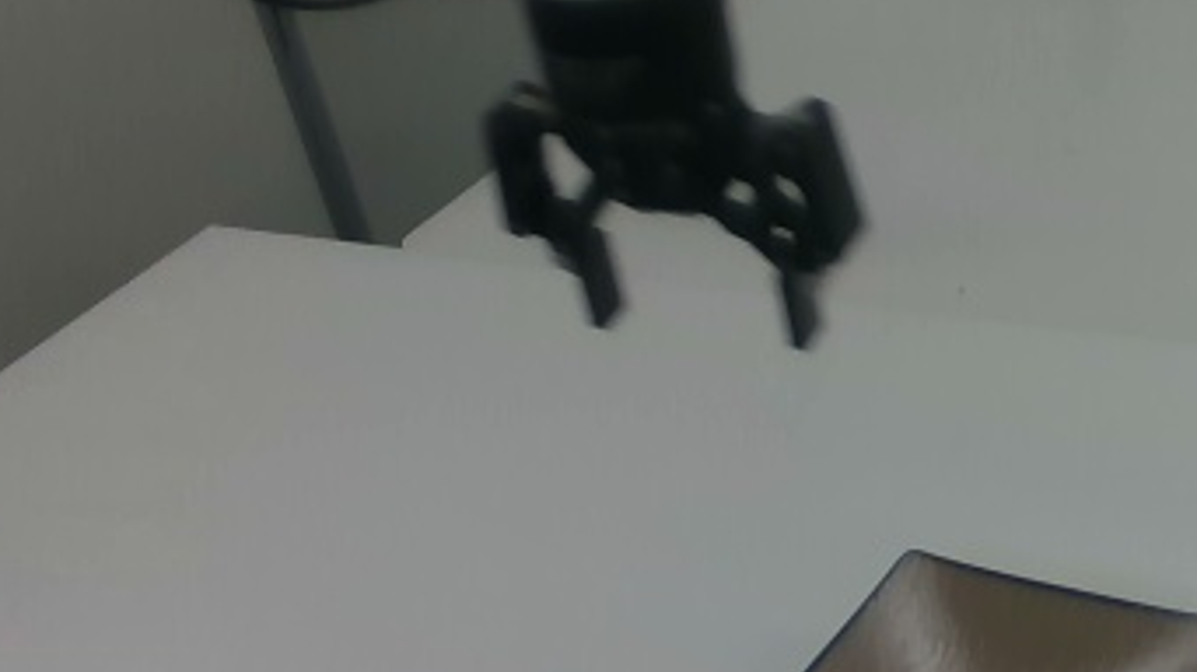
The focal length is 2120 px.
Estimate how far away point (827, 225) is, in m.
0.807
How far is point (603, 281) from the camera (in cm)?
88.4
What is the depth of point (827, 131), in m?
0.805
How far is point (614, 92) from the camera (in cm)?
77.4
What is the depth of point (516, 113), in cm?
83.8
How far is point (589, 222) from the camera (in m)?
0.844
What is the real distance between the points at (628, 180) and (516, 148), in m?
0.049
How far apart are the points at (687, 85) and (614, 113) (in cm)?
2.9
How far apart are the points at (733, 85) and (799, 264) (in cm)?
7.4
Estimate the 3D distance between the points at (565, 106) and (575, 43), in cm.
3.2
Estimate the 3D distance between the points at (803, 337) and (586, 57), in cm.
14.9
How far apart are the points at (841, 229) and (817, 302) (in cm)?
3.6
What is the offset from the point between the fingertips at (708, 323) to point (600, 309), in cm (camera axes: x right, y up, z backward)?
-4.5, 0.6, -0.4
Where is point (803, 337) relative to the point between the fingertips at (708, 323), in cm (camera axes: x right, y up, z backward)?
4.0, -0.7, 2.9
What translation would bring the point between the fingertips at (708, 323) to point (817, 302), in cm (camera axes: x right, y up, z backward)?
4.6, 0.7, 3.7
